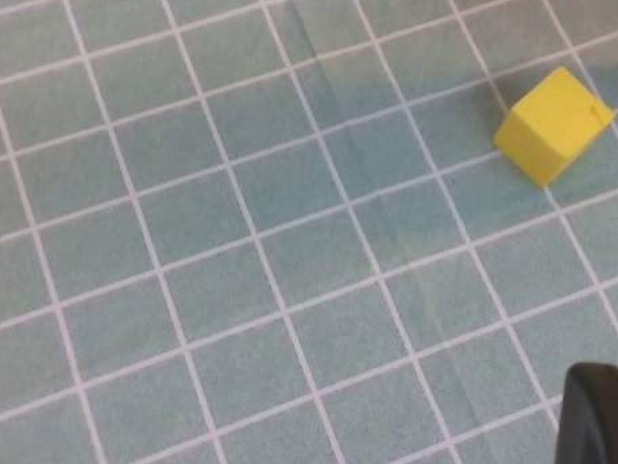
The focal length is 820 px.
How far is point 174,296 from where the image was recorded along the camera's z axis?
38.1 cm

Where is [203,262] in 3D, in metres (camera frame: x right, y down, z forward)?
(-0.050, 0.014, 0.387)

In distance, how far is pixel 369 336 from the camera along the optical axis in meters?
0.376

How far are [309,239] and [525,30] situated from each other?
16.4 cm

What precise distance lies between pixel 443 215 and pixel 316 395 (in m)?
0.106

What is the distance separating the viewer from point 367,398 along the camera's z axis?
36.7 centimetres

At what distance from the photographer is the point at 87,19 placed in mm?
431

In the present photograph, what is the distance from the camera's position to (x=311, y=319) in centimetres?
37.8

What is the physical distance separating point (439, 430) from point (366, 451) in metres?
0.033

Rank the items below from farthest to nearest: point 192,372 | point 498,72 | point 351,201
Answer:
point 498,72, point 351,201, point 192,372

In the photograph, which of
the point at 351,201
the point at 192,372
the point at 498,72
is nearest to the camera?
the point at 192,372

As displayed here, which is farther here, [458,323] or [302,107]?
[302,107]

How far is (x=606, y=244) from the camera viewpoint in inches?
15.56

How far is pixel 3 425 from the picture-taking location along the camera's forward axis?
1.182 feet

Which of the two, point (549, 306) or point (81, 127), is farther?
point (81, 127)

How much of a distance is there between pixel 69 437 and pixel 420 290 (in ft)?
0.553

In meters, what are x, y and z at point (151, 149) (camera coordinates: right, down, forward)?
(-0.078, -0.041, 0.407)

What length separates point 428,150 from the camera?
1.337 ft

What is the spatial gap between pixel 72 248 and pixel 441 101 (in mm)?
196

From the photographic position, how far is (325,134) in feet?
1.344

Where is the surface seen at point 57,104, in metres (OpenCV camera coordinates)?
(-0.126, -0.064, 0.414)

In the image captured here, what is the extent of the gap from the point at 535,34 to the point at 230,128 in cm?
16.9

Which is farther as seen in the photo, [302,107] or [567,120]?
[302,107]
